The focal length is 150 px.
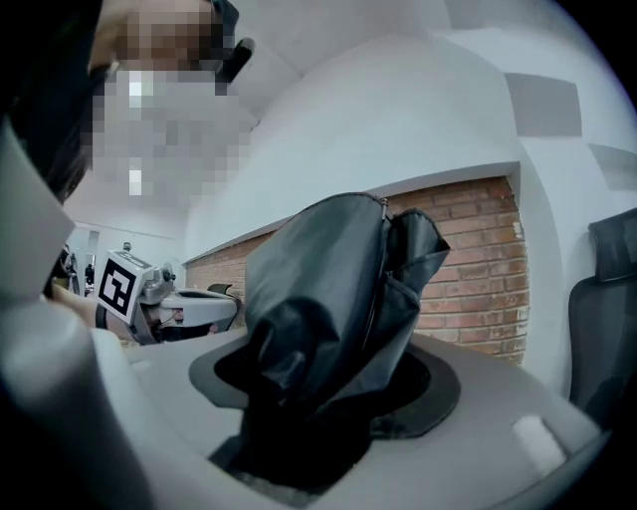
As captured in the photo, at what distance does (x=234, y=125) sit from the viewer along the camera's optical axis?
1.24m

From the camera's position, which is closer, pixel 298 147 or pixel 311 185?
pixel 311 185

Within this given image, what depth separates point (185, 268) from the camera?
312.5 centimetres

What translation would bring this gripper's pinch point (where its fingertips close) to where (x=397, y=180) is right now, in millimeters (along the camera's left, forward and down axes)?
(-282, 365, -308)

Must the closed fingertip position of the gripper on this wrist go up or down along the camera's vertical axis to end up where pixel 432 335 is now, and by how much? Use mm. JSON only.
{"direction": "down", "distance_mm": 263}

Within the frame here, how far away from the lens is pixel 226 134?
5.335 feet

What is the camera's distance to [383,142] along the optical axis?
1.659 ft

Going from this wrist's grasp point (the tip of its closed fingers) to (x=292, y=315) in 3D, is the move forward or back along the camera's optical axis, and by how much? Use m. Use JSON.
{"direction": "back", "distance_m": 0.039}

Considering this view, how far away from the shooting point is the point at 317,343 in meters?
0.07

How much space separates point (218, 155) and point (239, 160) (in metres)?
1.21

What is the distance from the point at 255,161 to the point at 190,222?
2887mm

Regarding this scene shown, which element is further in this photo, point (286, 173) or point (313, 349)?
point (286, 173)

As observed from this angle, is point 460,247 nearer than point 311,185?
Yes

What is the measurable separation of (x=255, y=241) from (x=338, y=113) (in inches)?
42.05

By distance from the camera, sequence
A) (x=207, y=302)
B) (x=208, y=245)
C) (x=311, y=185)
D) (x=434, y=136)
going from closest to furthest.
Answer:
(x=207, y=302) < (x=434, y=136) < (x=311, y=185) < (x=208, y=245)

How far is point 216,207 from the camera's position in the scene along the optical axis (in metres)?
1.57

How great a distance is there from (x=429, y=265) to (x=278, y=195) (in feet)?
2.96

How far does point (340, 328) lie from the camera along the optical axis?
6.5 centimetres

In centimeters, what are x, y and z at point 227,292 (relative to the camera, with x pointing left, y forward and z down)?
(97.3, 139.4, 42.1)

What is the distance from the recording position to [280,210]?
2.670 feet

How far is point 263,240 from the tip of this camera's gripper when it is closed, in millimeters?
1096

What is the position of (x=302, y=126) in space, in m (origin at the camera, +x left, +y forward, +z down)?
(0.122, 0.817, -0.834)

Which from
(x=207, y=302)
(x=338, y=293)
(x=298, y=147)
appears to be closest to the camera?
(x=338, y=293)

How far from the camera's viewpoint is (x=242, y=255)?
127.7cm

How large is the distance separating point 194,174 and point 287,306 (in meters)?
3.69

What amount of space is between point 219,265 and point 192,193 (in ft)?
8.97

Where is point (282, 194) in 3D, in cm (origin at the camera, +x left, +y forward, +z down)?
(22.2, 82.3, -33.2)
